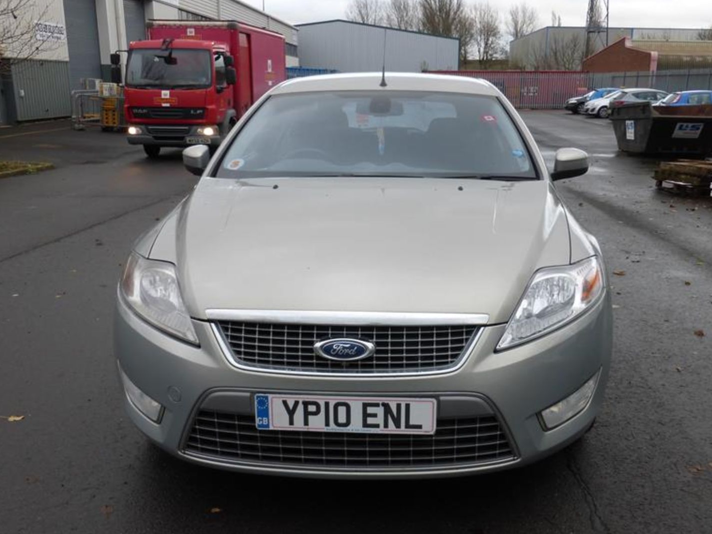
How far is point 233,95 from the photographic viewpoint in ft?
64.2

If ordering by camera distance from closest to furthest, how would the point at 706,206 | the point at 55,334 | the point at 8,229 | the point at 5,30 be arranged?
the point at 55,334, the point at 8,229, the point at 706,206, the point at 5,30

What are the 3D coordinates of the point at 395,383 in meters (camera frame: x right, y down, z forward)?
(0.13, 0.38, 2.48)

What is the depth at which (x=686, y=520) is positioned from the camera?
280cm

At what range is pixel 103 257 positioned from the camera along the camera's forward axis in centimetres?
750

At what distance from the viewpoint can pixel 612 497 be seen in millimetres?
2965

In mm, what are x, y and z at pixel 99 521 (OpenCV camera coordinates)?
(-962, 958, 2874)

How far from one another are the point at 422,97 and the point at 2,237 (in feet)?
19.7

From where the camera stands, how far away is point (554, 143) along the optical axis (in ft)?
75.2

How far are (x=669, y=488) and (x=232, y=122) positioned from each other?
678 inches

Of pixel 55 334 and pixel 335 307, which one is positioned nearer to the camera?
pixel 335 307

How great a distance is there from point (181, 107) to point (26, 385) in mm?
13612

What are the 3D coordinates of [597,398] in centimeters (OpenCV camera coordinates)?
(92, 50, 284)

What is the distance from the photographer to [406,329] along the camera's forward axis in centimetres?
252

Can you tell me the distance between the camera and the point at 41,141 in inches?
843

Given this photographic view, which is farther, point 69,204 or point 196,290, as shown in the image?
point 69,204

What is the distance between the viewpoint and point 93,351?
15.7ft

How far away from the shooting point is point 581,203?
1133 centimetres

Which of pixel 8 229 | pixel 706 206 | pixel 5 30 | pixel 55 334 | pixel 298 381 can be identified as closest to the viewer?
pixel 298 381

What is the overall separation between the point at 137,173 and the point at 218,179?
39.2ft

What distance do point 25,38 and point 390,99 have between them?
2529 cm

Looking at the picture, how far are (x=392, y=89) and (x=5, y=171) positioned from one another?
11.9 meters

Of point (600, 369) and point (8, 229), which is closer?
point (600, 369)
